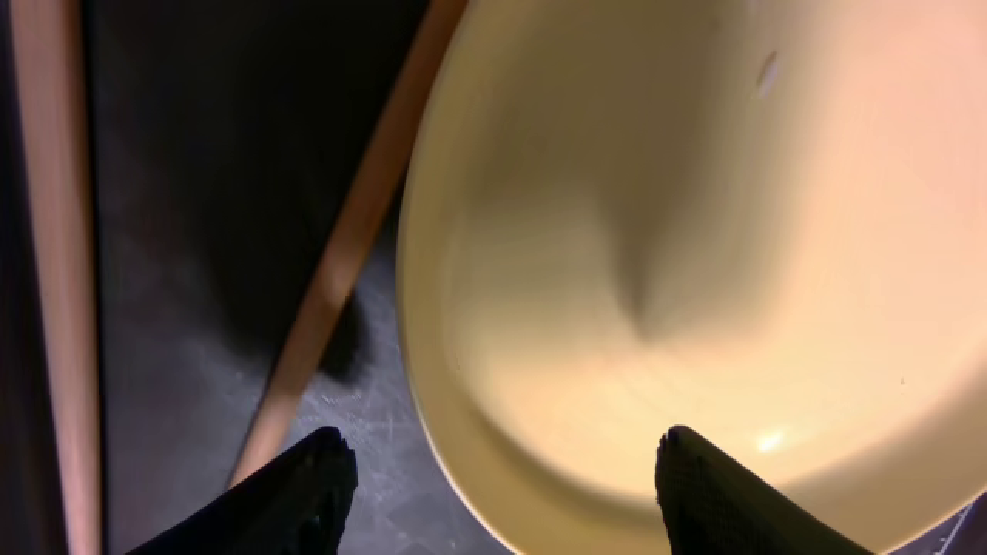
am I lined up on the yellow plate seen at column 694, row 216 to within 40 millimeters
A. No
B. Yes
A
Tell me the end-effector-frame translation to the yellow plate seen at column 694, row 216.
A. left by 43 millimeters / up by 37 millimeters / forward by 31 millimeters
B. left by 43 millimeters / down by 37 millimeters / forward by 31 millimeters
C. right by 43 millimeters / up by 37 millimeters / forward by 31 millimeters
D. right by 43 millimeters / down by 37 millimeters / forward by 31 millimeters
C
